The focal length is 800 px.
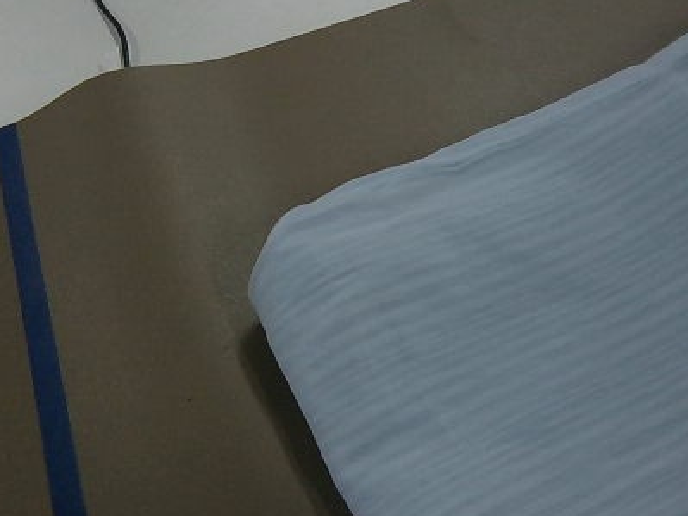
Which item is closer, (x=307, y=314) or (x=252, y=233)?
(x=307, y=314)

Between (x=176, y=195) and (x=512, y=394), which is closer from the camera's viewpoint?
(x=512, y=394)

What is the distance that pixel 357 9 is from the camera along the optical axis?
1.664 feet

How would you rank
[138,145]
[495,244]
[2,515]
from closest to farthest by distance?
[2,515]
[495,244]
[138,145]

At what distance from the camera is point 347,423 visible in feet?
0.841

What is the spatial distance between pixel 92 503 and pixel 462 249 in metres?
0.150

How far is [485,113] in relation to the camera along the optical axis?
1.073 ft

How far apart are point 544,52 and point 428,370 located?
0.511ft

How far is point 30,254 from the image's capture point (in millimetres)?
300

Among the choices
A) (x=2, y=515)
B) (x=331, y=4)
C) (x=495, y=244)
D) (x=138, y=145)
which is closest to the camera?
(x=2, y=515)

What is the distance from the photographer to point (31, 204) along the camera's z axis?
0.311 meters

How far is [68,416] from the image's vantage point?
0.267 metres

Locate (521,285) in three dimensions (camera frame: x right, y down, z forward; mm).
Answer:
(63, 10, 287)

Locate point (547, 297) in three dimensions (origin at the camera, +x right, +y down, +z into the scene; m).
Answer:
(0.071, 0.014, 0.284)

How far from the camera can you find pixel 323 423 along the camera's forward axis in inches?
10.02

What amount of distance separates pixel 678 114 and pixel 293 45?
16.1cm

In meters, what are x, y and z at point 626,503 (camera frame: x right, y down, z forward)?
(0.084, 0.073, 0.247)

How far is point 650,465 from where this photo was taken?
0.252m

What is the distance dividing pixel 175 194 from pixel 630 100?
0.182m

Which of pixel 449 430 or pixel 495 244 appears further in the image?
pixel 495 244

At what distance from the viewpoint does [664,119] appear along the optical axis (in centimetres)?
31.4

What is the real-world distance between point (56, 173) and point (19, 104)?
0.623ft

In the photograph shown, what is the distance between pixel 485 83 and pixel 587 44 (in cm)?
5.0
